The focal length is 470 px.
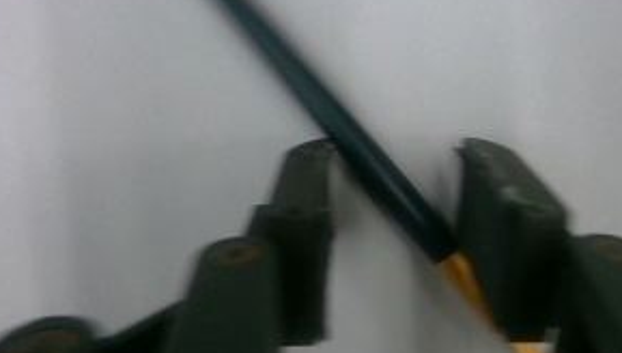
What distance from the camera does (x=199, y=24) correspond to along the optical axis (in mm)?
109

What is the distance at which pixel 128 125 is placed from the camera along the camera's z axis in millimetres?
113

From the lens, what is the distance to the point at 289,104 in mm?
108

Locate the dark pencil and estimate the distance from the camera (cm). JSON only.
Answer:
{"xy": [338, 134], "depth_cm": 10.5}

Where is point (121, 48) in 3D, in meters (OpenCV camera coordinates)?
(-0.042, -0.029, 0.112)

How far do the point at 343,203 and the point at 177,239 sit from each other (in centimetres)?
4.0

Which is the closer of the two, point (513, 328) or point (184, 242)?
point (513, 328)

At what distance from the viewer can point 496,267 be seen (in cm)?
7.3

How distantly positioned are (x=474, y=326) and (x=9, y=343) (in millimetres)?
90

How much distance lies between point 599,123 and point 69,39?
122mm

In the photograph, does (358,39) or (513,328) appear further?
(358,39)

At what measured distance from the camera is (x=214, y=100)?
11.0cm

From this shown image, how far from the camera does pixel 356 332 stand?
0.362ft

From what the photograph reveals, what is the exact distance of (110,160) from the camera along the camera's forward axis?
0.11 m

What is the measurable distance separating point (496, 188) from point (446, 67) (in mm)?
40

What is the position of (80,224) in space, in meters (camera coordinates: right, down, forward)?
(-0.053, 0.011, 0.115)

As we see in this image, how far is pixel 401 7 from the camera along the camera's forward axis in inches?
4.09
